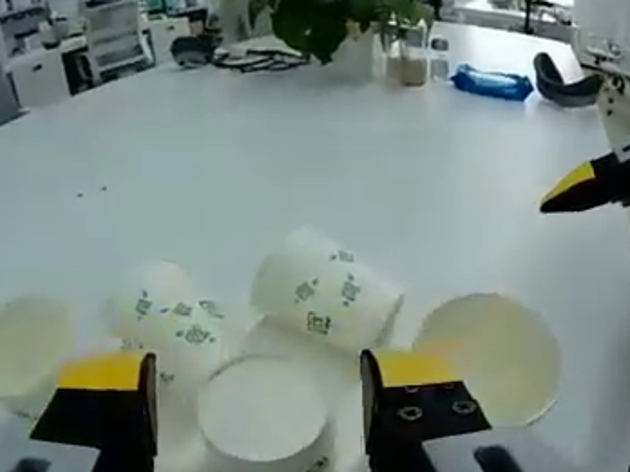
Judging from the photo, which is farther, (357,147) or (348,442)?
(357,147)

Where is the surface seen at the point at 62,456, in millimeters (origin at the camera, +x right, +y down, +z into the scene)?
(-45, 45, 53)

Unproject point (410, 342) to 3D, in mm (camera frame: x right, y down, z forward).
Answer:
(70, 78, 264)

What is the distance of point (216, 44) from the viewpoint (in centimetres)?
99.7

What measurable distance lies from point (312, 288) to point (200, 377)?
8.5cm

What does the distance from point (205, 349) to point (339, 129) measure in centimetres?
44.1

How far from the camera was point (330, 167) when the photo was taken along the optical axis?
0.471m

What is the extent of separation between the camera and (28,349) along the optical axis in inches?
5.94

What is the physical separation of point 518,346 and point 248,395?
122mm

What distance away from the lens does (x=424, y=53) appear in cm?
73.5

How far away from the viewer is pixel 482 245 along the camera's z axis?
34.3cm

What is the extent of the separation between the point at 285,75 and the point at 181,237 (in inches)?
24.44

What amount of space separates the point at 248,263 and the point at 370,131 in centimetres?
32.3

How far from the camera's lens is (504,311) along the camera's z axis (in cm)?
16.7

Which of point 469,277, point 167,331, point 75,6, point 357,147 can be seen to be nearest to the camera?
point 167,331

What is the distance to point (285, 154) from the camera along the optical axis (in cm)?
49.9

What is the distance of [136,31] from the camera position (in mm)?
2446

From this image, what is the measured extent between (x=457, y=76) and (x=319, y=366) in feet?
2.273

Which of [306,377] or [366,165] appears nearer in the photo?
[306,377]

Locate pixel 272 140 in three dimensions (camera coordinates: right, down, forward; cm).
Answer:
(-6.1, -13.8, 53.8)

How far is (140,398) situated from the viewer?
0.264 feet

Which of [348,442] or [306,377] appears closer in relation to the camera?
[306,377]

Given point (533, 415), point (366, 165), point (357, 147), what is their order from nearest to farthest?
point (533, 415) < point (366, 165) < point (357, 147)
